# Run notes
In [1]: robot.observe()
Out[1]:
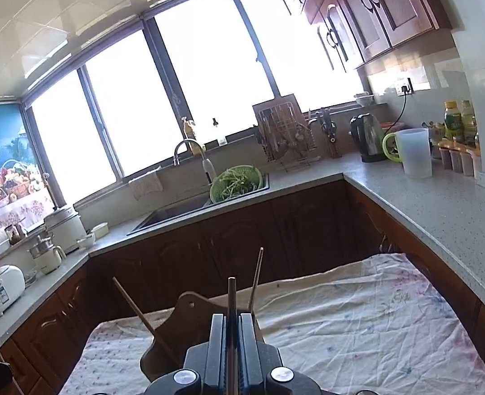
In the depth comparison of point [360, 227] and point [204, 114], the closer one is point [360, 227].
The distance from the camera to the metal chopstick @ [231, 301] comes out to thirteen centimetres.
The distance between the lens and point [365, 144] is one hundred nineteen centimetres.
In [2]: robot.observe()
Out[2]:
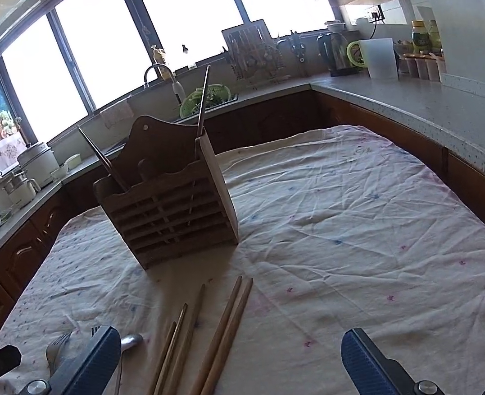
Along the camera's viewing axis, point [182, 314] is twenty-six centimetres out.
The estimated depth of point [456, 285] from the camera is eighteen centimetres.
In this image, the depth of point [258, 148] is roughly fifty-eight centimetres.
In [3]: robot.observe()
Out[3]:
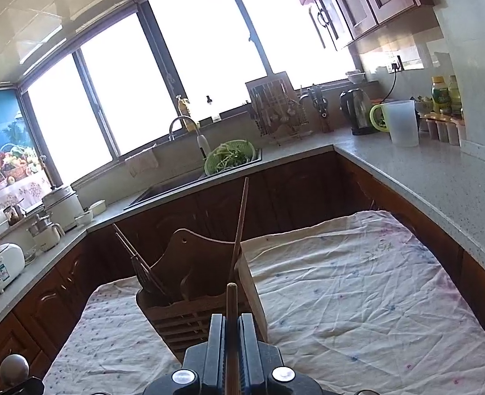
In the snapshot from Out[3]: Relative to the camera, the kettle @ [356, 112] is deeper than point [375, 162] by forty-three centimetres.
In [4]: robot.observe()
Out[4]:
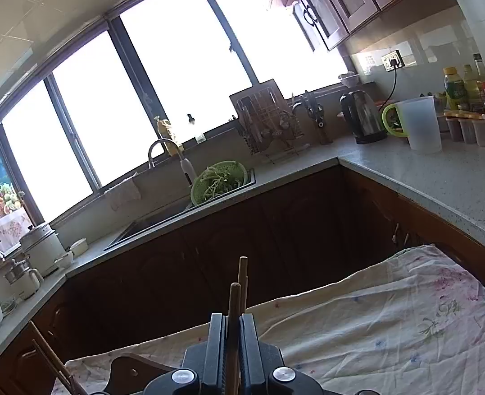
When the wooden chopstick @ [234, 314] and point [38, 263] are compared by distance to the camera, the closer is the wooden chopstick @ [234, 314].
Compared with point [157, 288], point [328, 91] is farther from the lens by thirty-two centimetres.
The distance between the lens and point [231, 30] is one hundred fifty-nine centimetres.
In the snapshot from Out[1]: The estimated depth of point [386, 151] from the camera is ninety centimetres.
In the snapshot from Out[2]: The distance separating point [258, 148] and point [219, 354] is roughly forty-five centimetres.
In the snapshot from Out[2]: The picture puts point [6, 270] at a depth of eighty-three centimetres.
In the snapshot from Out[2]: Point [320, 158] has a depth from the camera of forty-nine centimetres.
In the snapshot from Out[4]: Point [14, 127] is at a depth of one hundred seventy-two centimetres.
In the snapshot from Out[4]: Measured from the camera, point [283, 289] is one hundred nineteen centimetres away.
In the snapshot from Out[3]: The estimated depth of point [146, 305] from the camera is thirty-three centimetres.
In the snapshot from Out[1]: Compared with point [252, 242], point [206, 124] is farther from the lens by fifty-five centimetres.
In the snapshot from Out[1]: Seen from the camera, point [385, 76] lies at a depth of one hundred forty-five centimetres.
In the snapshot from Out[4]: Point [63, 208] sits one hundred eighty-nine centimetres from the camera.
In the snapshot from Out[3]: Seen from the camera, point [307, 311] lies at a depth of thirty-nine centimetres.
